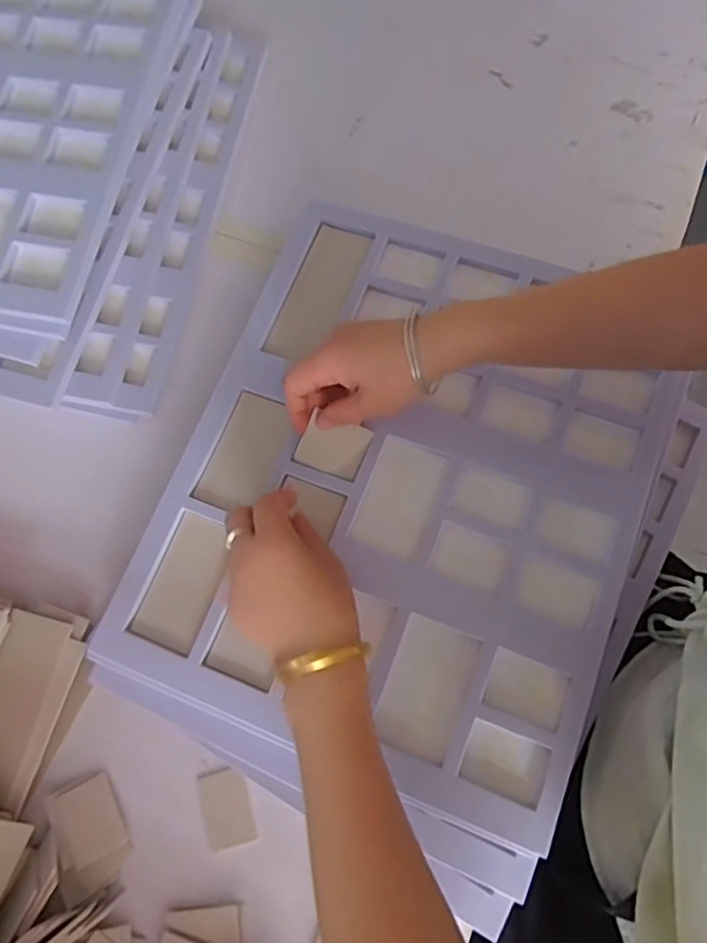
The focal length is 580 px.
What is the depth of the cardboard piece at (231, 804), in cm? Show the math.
Edges: (217, 768), (235, 847)
Real size ≈ 6.2 cm
Size in the image = √((235 − 217)² + (847 − 768)²) = 81 px
Distance = focal length × real size ÷ size in the image = 580 × 6.2 ÷ 81 = 44.4 cm
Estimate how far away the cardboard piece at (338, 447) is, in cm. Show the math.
Edges: (302, 434), (363, 457)
Real size ≈ 5.1 cm
Size in the image = √((363 − 302)² + (457 − 434)²) = 65 px
Distance = focal length × real size ÷ size in the image = 580 × 5.1 ÷ 65 = 45.5 cm
